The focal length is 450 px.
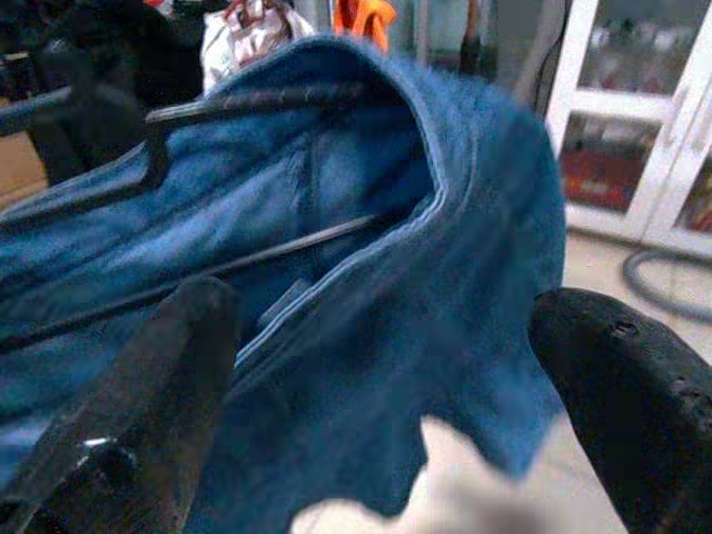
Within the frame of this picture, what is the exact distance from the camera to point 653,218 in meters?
1.216

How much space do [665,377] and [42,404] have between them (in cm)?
15.7

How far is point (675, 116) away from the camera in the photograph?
1.087 metres

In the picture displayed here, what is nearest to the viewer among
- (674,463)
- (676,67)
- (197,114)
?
(674,463)

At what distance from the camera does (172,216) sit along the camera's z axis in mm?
153

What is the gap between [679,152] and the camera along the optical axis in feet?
3.665

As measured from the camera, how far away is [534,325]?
10.0 centimetres

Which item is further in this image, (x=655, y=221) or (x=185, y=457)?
(x=655, y=221)

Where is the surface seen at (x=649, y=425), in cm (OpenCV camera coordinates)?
(4.4, 2.4, 6.7)

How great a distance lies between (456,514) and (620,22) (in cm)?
114.8

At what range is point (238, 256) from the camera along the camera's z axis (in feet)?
0.519

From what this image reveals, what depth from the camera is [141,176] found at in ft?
0.476

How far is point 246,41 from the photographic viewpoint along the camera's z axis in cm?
66.7

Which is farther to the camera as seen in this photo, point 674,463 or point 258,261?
point 258,261

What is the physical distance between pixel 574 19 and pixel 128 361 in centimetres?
132.6

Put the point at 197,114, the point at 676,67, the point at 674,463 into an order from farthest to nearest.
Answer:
the point at 676,67
the point at 197,114
the point at 674,463

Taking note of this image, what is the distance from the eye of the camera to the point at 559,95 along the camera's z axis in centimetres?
119.5

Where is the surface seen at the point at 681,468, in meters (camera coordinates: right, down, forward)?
(0.045, 0.029, 0.062)

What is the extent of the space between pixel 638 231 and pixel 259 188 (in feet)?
4.491

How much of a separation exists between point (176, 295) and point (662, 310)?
4.316ft

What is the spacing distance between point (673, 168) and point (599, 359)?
1.330 metres

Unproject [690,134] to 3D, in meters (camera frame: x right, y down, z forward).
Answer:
(0.813, -0.310, 1.089)

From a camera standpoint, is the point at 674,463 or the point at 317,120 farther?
the point at 317,120
